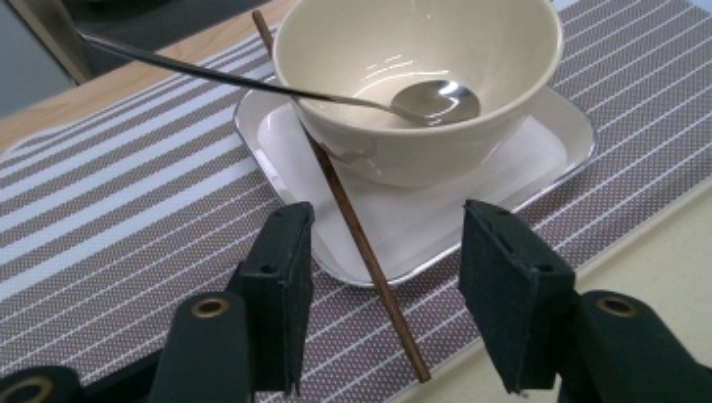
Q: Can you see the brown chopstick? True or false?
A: true
